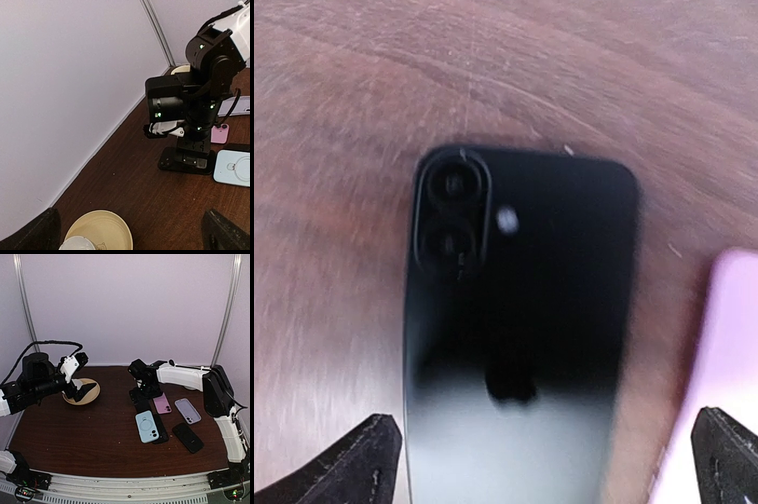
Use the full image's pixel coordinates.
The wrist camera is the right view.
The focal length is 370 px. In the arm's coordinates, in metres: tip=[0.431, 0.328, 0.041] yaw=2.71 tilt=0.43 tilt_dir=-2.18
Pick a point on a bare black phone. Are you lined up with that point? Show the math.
Bare black phone: pixel (517, 342)
Where the gripper would land: (538, 403)
Error right in the picture ≈ -0.006 m
Error up in the picture ≈ 0.023 m
Picture right, in the arm's axes = (cos(yaw), sin(yaw)) = (cos(2.71), sin(2.71)) = (-0.908, 0.418)
Picture up, in the arm's axes = (-sin(yaw), cos(yaw)) = (-0.418, -0.908)
Move = error right × picture right + error up × picture up = -0.006 × (-0.908, 0.418) + 0.023 × (-0.418, -0.908) = (-0.004, -0.023) m
New position = tip + move = (0.431, 0.328) + (-0.004, -0.023) = (0.427, 0.305) m
Distance to move = √((-0.004)² + (-0.023)²) = 0.023 m
Lined up (within 0.02 m)? 0.023 ≥ 0.02, so no
